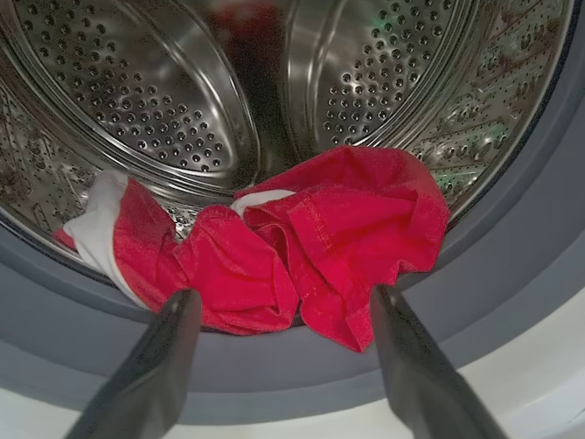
Operator: Work out whether the spot at [466, 239] or the spot at [97, 10] is the more distant one. Reply in plain English.
Robot: The spot at [97, 10] sits farther back.
Operator: Which sits in front relative to the camera, the shiny perforated drum near [123, 94] or the spot at [449, 233]? Reply in plain English.
Robot: The spot at [449, 233] is nearer the lens.
Operator: What depth does the camera see the spot at [236, 32] at, in inches? Reply in plain English.
Robot: 18.3 inches or so.
Operator: camera to the spot at [125, 138] longer than camera to the spot at [340, 396]?
Robot: Yes
